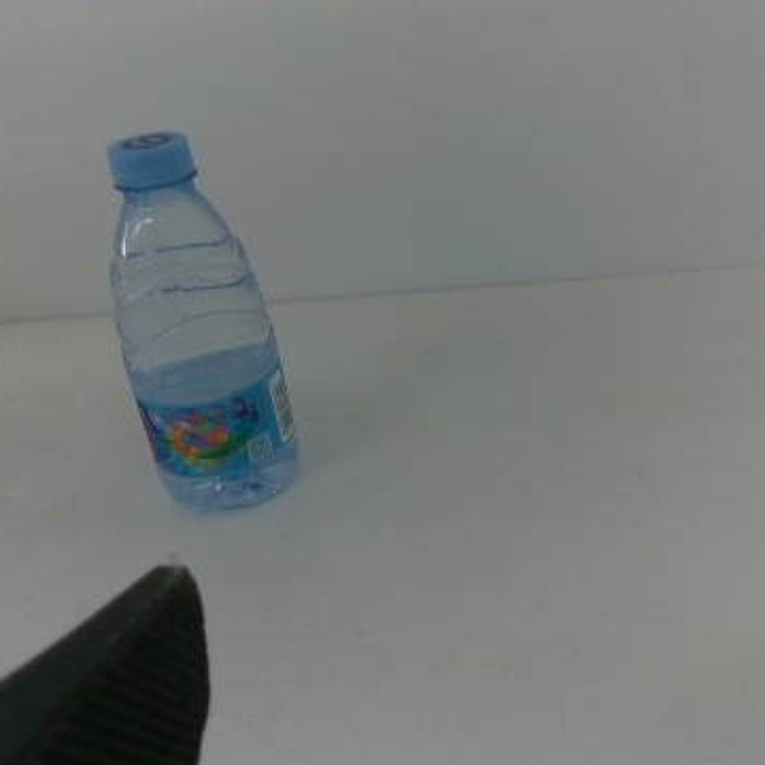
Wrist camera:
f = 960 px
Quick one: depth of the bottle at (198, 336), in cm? Looks like 41.0 centimetres.
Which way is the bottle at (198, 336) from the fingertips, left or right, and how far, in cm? Close to 11.3 centimetres to the left.
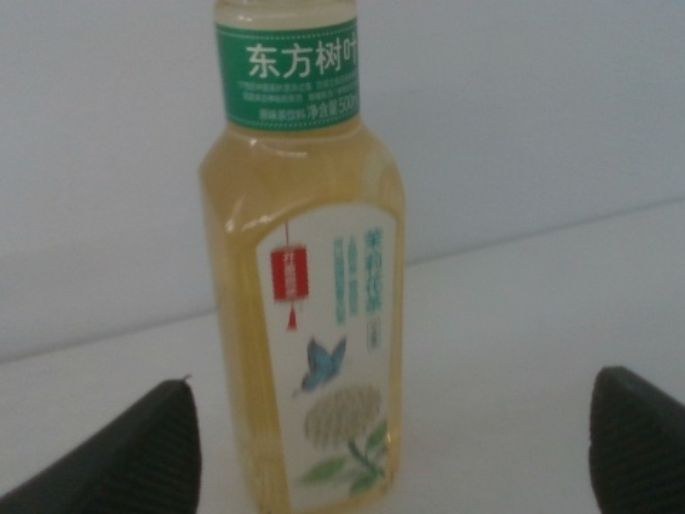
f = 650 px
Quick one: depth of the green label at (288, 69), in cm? Looks like 17.7 centimetres.
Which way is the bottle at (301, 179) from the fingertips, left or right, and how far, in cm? Close to 2.3 centimetres to the left.
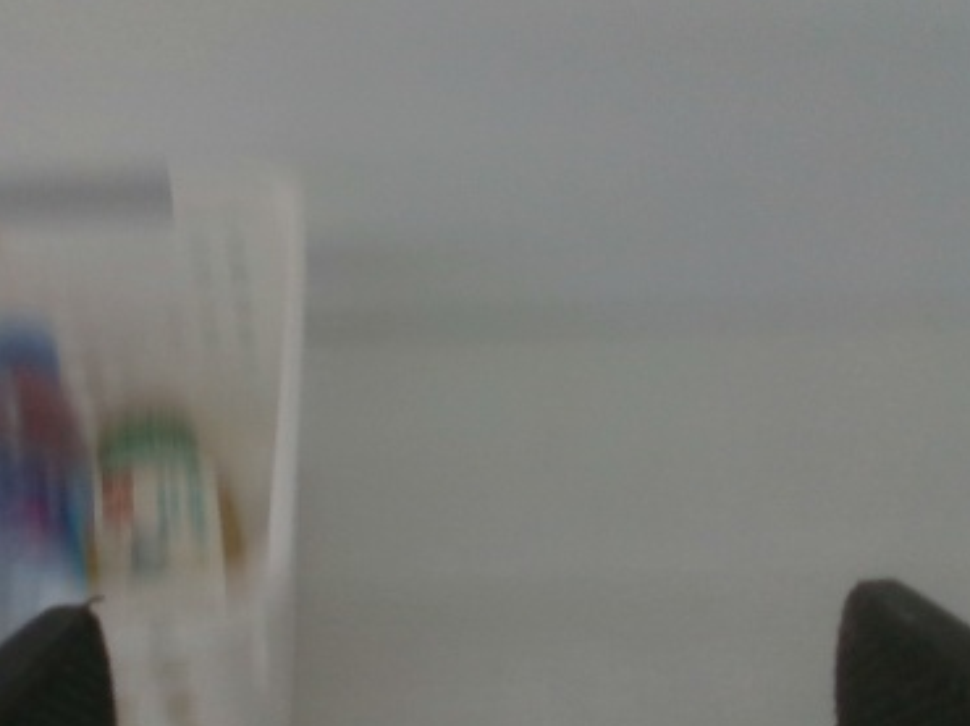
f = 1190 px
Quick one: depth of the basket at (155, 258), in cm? Looks like 48.3 centimetres.
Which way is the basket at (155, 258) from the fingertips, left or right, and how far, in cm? Close to 11.8 centimetres to the left.
